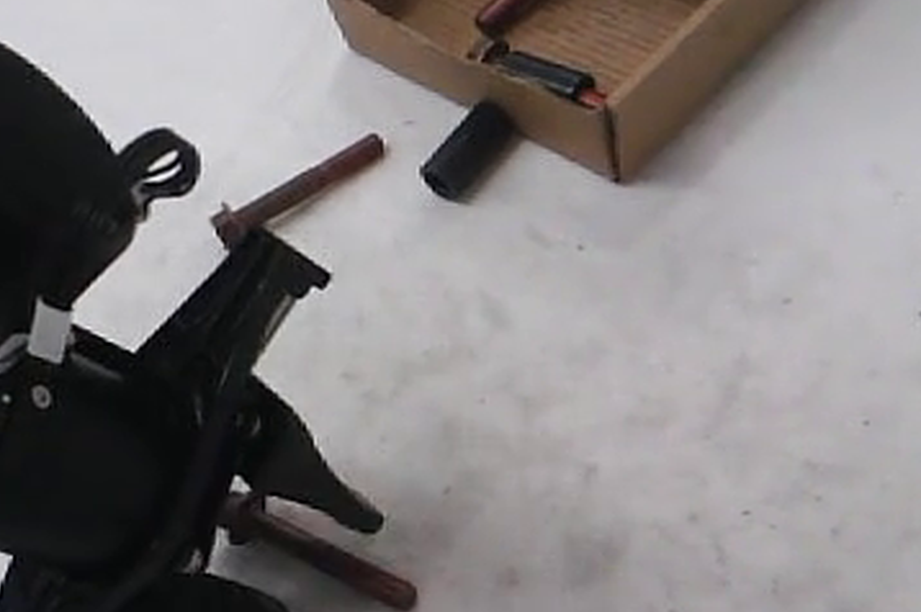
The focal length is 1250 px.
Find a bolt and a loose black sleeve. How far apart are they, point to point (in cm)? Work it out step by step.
Bolt: pixel (364, 572), depth ≈ 40.6 cm
Loose black sleeve: pixel (472, 147), depth ≈ 46.6 cm
Difference in the image plane ≈ 15.8 cm
Depth difference = 46.6 - 40.6 = 6.0 cm
Total distance = √(difference in the image plane² + depth difference²) = √(15.8² + 6.0²) = 16.9 cm
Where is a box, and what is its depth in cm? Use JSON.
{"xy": [737, 29], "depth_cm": 43.7}
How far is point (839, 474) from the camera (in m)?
0.372
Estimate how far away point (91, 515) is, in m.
0.319
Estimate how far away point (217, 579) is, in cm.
37.9
